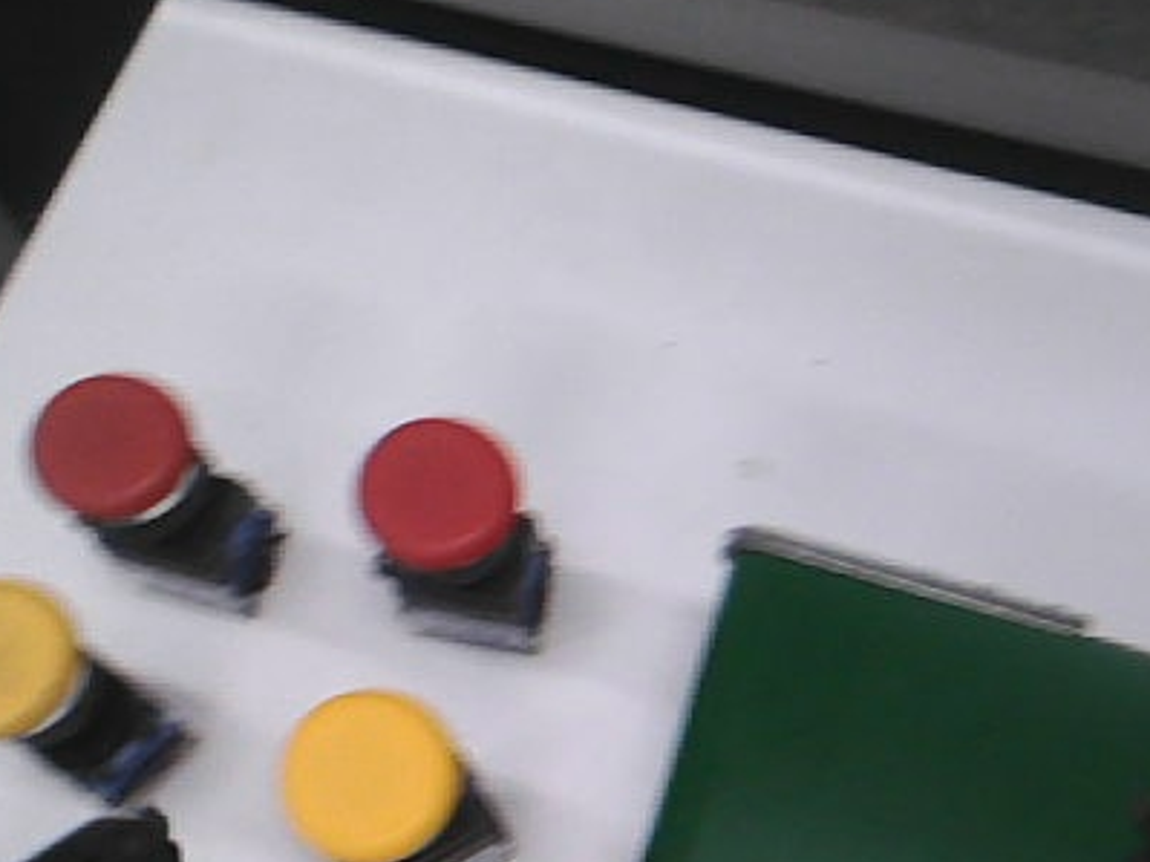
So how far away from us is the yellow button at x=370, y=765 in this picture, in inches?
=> Maybe 11.6 inches.
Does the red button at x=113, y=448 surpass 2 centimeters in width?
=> Yes
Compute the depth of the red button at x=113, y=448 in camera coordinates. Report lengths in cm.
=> Maybe 32.4 centimeters.
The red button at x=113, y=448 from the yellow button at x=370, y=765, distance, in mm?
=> I'd say 99 millimeters.
